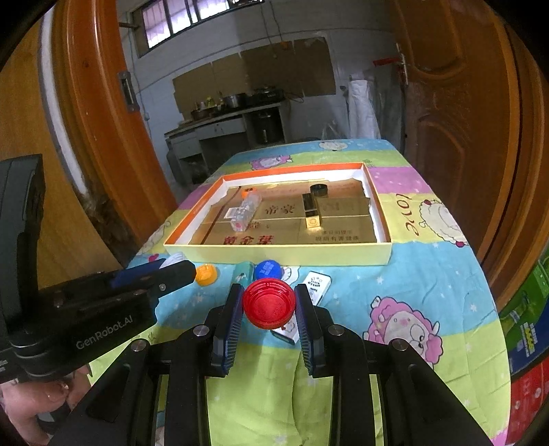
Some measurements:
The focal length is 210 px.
Operator: Are the camera and the red cap seen at column 269, row 303 separated by more than 300 millimetres? Write 1 for yes and 0 for no.
Robot: 0
Operator: Out of point column 131, row 139 and point column 282, row 151, which is closer in?
Robot: Point column 131, row 139
Operator: Where along the depth axis is point column 185, row 278, counting from the camera? A rough figure will do. Don't use digits.
Robot: One hundred fifty millimetres
Operator: Tell me which of the colourful cartoon cloth seen at column 395, row 309 and the teal tube seen at column 242, row 273 is more distant from the lens.
Robot: The teal tube
Operator: Tell me if point column 360, row 109 is farther away than point column 337, row 257. Write 1 for yes and 0 for no.
Robot: 1
Operator: what is distance of point column 221, row 413 to the camera
A rough figure will do. Don't use digits.
Robot: One hundred twenty-seven millimetres
Operator: From where this photo was taken, how far away is point column 292, row 63? A rough figure will do. Don't use digits.
Robot: One thousand six hundred six millimetres
